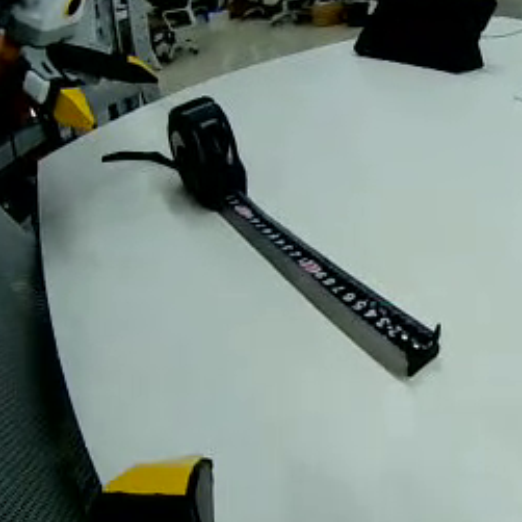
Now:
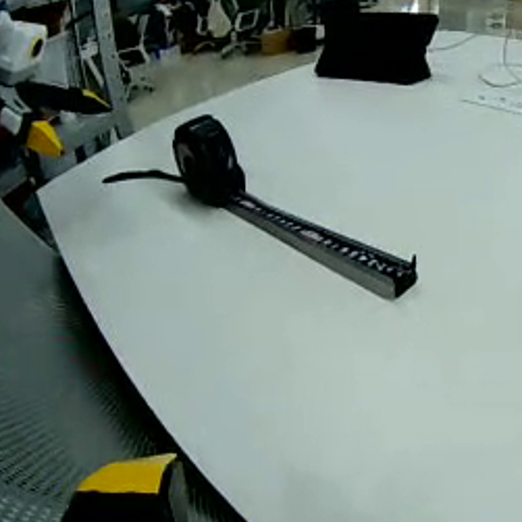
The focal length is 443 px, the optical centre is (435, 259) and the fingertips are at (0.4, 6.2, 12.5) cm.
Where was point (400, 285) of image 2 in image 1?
[415, 361]
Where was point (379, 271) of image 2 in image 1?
[390, 337]
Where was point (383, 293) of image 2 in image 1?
[393, 367]
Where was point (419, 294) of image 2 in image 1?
[437, 369]
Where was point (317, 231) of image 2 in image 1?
[319, 264]
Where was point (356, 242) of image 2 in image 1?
[366, 288]
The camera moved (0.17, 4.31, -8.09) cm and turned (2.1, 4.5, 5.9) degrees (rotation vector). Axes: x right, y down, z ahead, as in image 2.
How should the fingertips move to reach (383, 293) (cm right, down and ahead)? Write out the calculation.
Same point in image 1: (393, 367)
Lens distortion: small
With the camera's turn undone = (393, 367) rotated by (-2.1, -4.5, -5.9) degrees = (369, 391)
Disparity in y = 391 − 293 = 98 px
Pixels from centre = 391 − 259 = 132 px
Depth = (focal length × move down − pixels from centre × move ahead) / disparity = (443 × 4.31 − 132 × (-8.09)) / 98 = (1909.33 − (-1067.88)) / 98 = 2977.21 / 98 = 30.4 cm
Right of the camera = (x − centre x) × depth / focal length = (383 − 435) × 30.4 / 443 = -3.6 cm
Down from the camera = (y − centre y) × depth / focal length = (293 − 259) × 30.4 / 443 = 2.3 cm
From the fingertips = (right, down, depth) − fingertips = (-3.6, 2.3, 30.4) − (0.4, 6.2, 12.5) = (-4.0, -3.9, 17.9) cm
Between the fingers? no
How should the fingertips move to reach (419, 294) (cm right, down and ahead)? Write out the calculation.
Same point in image 1: (437, 369)
Lens distortion: small
With the camera's turn undone = (437, 369) rotated by (-2.1, -4.5, -5.9) degrees = (414, 388)
Disparity in y = 388 − 294 = 94 px
Pixels from centre = 388 − 259 = 129 px
Depth = (focal length × move down − pixels from centre × move ahead) / disparity = (443 × 4.31 − 129 × (-8.09)) / 94 = (1909.33 − (-1043.61)) / 94 = 2952.94 / 94 = 31.4 cm
Right of the camera = (x − centre x) × depth / focal length = (419 − 435) × 31.4 / 443 = -1.1 cm
Down from the camera = (y − centre y) × depth / focal length = (294 − 259) × 31.4 / 443 = 2.5 cm
From the fingertips = (right, down, depth) − fingertips = (-1.1, 2.5, 31.4) − (0.4, 6.2, 12.5) = (-1.5, -3.7, 18.9) cm
Between the fingers? no
